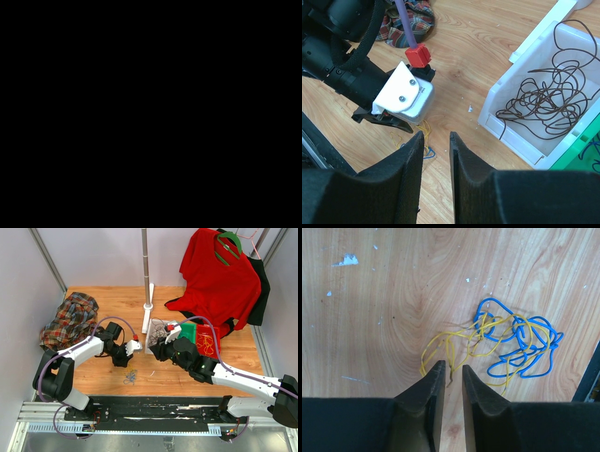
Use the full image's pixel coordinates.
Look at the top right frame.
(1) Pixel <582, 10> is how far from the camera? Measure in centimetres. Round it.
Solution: 37 cm.
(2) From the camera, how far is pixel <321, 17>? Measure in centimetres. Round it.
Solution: 18 cm.
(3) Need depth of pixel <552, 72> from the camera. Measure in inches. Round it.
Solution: 12 in.
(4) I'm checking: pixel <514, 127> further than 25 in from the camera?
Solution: Nope.
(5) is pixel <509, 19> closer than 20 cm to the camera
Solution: Nope.
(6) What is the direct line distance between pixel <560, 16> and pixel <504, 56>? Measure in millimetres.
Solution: 116 mm.
